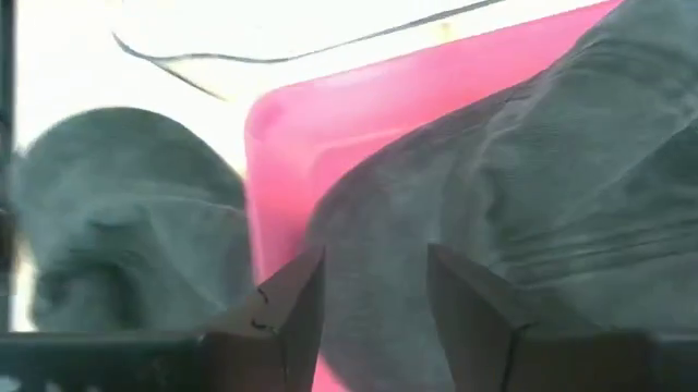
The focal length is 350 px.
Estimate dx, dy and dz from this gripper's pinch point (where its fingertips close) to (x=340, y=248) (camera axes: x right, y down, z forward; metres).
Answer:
(-0.013, 0.004, 0.047)

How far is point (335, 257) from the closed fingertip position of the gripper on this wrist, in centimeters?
5.1

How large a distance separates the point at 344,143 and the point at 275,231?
0.265ft

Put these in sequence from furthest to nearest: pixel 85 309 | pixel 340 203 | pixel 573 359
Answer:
pixel 85 309
pixel 340 203
pixel 573 359

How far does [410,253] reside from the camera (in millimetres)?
148

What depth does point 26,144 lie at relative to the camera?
0.274 metres

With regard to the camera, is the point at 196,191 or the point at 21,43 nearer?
the point at 196,191

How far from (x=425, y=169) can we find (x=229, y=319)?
0.348 feet

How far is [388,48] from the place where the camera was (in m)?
0.228

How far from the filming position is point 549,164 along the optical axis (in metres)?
0.123

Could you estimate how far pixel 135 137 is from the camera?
0.218 metres

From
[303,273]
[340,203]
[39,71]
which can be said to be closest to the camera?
[303,273]

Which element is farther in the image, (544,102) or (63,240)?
(63,240)

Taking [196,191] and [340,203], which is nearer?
[340,203]

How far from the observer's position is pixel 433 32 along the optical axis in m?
0.224

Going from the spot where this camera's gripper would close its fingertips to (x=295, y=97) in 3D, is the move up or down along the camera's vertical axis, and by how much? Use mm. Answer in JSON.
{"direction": "up", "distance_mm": 65}

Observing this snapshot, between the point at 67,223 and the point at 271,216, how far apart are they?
11.2 cm

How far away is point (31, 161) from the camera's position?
0.214m

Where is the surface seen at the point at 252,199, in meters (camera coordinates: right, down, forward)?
(-0.040, 0.001, 0.153)

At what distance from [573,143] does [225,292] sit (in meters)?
0.157

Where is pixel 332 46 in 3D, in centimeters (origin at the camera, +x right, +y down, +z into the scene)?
(-0.9, -10.2, 23.6)

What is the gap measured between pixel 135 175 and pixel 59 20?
0.196 meters

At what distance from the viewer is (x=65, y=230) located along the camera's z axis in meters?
0.179

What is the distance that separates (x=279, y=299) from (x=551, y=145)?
10.8 cm

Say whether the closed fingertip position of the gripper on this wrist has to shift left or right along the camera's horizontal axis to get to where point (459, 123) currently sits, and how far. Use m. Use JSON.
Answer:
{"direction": "right", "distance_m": 0.035}

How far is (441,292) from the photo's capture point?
93 mm

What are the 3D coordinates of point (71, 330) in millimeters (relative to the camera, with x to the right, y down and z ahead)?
(-144, 69, 184)
